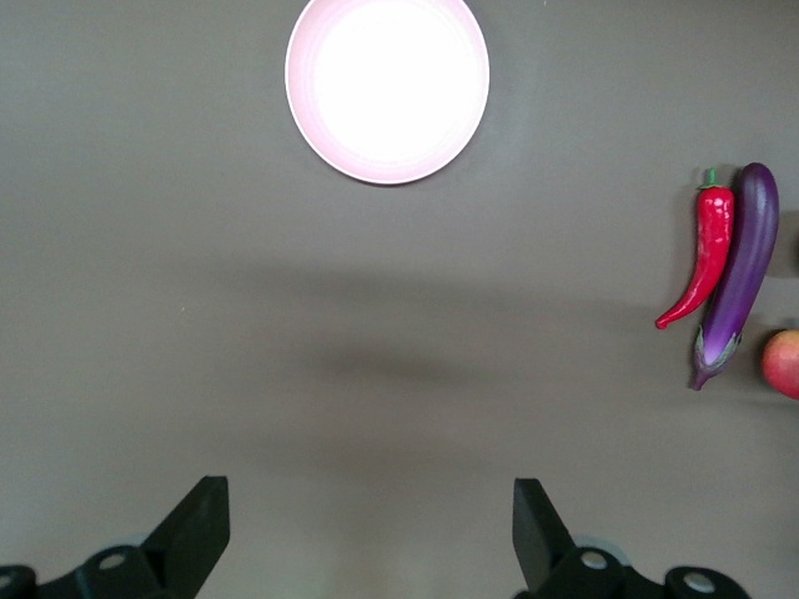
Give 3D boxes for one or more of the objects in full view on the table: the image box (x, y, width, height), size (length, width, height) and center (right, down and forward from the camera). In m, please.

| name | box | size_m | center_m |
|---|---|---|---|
| purple eggplant | [693, 163, 86, 228] | [0.238, 0.043, 0.038] | [0.354, -0.020, 0.512] |
| red chili pepper | [655, 168, 79, 161] | [0.170, 0.046, 0.026] | [0.319, -0.048, 0.512] |

